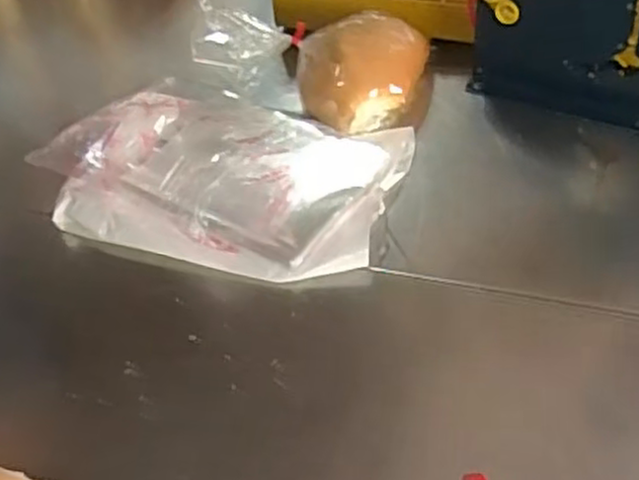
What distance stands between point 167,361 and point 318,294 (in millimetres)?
147

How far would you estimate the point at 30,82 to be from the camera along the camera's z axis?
45.47 inches

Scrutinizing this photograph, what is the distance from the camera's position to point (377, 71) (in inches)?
31.40

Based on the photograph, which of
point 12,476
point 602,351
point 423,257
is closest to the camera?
point 12,476

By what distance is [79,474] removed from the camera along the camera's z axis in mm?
584

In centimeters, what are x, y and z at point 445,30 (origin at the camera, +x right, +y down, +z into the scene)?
(14.7, -24.4, 85.8)

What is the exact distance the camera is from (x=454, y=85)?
0.871 metres

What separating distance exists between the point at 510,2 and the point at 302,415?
48.5 cm

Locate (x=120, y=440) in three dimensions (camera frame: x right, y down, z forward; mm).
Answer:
(-161, 163, 602)

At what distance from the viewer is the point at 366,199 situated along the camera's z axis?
734 mm

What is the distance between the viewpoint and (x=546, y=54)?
0.800m

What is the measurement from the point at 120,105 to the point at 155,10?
33.3cm

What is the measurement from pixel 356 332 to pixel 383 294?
0.146 feet

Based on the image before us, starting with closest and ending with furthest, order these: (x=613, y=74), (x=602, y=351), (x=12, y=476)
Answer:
(x=12, y=476)
(x=602, y=351)
(x=613, y=74)

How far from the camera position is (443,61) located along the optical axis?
0.898m

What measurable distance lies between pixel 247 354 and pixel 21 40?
0.756 metres

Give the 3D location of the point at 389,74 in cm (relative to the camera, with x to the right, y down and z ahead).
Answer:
(7.6, -18.0, 80.1)

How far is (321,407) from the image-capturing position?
0.604 m

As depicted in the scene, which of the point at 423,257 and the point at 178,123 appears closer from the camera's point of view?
the point at 423,257

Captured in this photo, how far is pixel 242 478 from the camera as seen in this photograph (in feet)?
1.898

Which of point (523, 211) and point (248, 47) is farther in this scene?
point (248, 47)

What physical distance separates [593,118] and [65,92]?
790 millimetres

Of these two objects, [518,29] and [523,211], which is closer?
[523,211]
